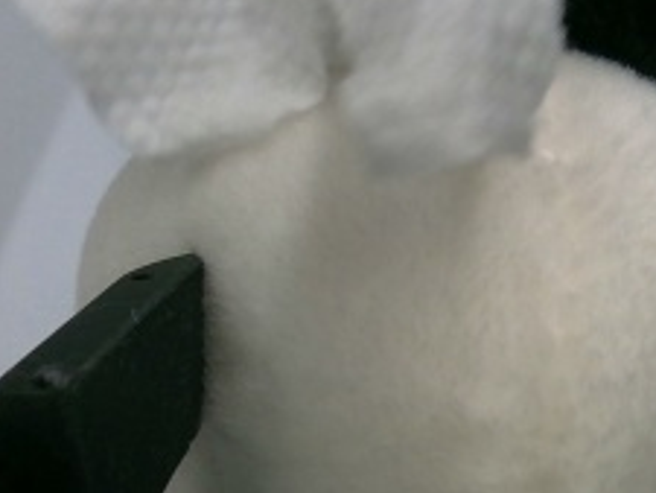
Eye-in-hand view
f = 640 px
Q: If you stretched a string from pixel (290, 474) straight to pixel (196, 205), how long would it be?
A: About 1.5 inches.
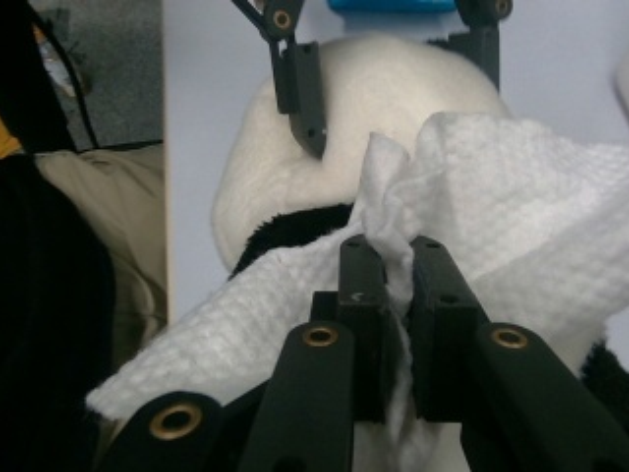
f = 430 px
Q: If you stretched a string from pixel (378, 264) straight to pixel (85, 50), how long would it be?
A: About 58.9 inches.
